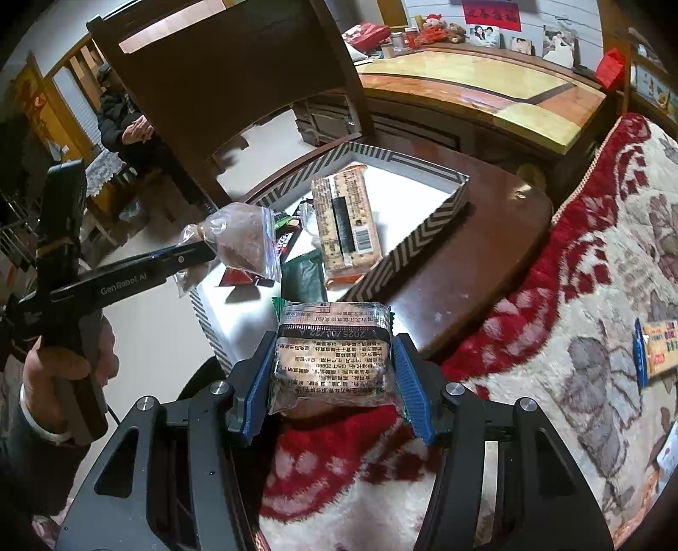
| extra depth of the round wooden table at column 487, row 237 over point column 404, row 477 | 9.1 cm. |
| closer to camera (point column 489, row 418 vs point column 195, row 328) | Point column 489, row 418. |
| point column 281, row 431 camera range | 21.2 cm. |
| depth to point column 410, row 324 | 22.3 cm. |
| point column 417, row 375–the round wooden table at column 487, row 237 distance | 22.6 cm. |
